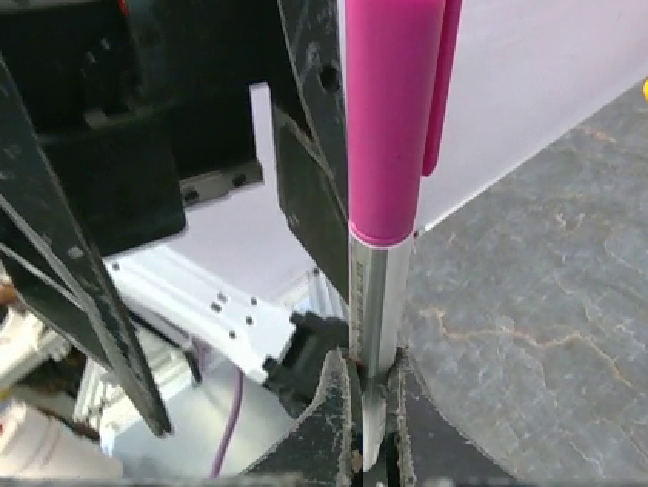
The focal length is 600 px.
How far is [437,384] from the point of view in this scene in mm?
585

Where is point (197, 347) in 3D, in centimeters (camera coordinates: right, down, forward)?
(-18.7, 15.7, 91.7)

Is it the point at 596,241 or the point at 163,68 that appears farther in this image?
the point at 596,241

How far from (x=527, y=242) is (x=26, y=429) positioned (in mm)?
637

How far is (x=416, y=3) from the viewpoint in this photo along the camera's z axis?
7.1 cm

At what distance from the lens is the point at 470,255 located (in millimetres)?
684

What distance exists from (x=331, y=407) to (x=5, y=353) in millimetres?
1486

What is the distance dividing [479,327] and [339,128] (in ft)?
1.48

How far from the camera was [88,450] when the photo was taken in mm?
809

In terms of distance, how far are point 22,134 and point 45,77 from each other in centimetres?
3.3

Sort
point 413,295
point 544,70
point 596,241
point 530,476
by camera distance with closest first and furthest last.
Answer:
point 530,476
point 596,241
point 413,295
point 544,70

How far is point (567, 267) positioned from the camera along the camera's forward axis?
57.8cm

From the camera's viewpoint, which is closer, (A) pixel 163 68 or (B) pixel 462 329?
(A) pixel 163 68

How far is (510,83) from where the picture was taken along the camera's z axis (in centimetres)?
75.9

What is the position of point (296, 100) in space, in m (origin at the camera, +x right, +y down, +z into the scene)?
(-0.008, -0.044, 0.193)

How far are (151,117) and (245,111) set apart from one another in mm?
38

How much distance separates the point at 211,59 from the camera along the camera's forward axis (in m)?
0.20

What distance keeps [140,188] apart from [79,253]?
0.05 metres

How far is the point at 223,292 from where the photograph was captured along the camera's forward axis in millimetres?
519

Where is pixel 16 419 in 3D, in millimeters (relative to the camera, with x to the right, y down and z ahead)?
(-376, 217, 759)

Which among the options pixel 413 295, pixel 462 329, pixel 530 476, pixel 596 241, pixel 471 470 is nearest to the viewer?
pixel 471 470

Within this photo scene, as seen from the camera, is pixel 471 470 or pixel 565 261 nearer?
pixel 471 470

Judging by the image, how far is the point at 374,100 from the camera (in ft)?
0.27
